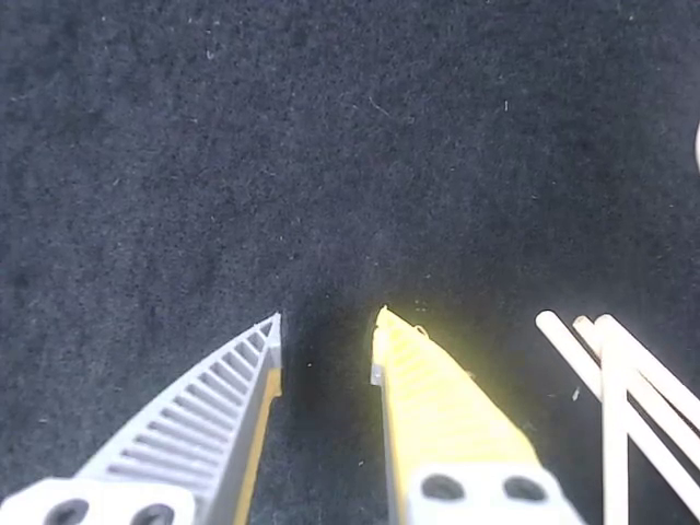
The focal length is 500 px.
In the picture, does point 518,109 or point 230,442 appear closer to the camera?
point 230,442

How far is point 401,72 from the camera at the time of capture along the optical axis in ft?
0.451

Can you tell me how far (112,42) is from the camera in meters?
0.133

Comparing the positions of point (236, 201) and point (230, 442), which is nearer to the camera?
point (230, 442)

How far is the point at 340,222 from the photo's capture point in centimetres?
13.6

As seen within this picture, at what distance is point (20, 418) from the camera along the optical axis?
130mm

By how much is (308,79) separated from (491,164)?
5.6 cm

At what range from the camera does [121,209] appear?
0.436 feet

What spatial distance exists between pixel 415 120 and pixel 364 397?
0.077 meters

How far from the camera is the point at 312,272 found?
0.136 m

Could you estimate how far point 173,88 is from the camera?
0.134 m

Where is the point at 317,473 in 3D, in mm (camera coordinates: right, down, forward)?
(-5, 59, 135)

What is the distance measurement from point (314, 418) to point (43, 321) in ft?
0.250

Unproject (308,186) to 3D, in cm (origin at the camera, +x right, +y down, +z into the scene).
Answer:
(-0.8, -1.9, 13.6)

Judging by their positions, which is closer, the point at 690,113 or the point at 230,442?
the point at 230,442

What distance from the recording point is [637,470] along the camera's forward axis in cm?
13.9

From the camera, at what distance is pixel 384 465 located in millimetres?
136

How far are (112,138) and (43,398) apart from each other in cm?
7.1

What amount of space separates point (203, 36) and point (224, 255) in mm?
59

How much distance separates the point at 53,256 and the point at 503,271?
0.398 ft

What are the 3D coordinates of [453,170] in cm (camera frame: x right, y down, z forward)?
(3.2, -2.4, 13.8)
